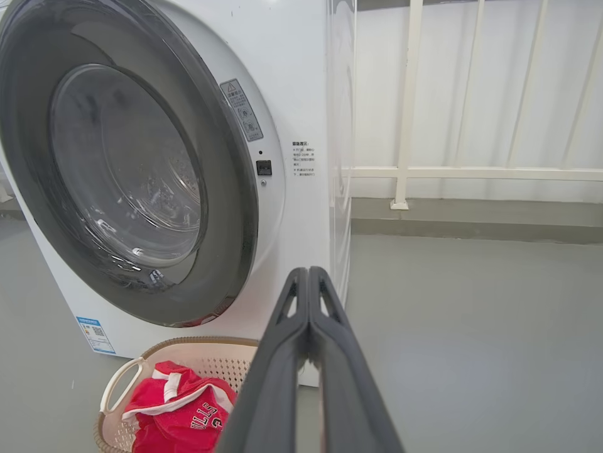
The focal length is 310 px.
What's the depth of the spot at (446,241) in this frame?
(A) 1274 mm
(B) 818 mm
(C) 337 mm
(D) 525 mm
A
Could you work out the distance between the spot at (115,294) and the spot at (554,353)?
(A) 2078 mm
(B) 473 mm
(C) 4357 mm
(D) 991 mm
D
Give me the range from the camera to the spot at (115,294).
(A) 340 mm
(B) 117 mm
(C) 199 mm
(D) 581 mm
D
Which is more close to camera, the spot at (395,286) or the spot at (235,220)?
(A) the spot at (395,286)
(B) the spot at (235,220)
B
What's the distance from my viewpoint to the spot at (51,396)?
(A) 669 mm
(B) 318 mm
A
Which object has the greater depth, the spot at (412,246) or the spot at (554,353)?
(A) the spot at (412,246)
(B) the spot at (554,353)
A
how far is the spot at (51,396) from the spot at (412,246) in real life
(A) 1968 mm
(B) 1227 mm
B
